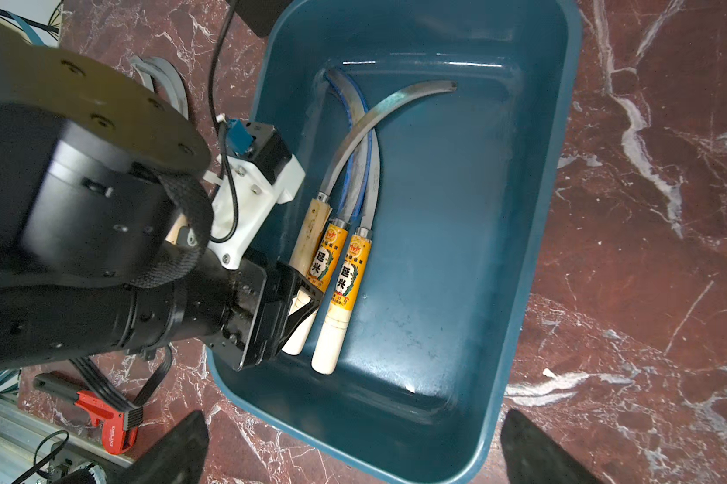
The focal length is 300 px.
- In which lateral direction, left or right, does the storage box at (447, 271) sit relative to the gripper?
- right
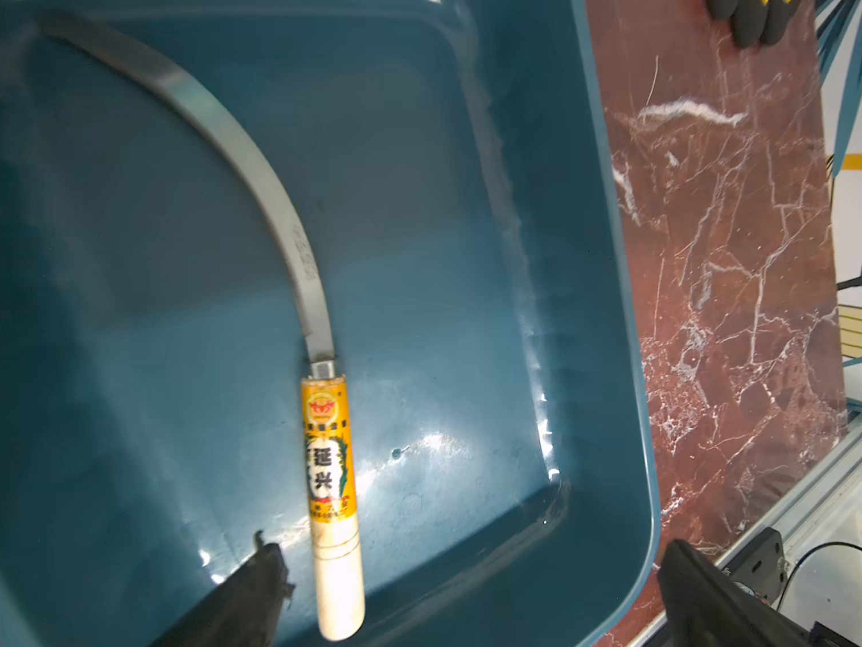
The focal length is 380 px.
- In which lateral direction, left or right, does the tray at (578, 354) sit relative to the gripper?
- right
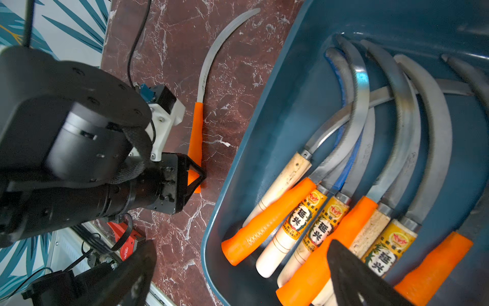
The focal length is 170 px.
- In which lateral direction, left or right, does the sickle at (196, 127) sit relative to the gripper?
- left
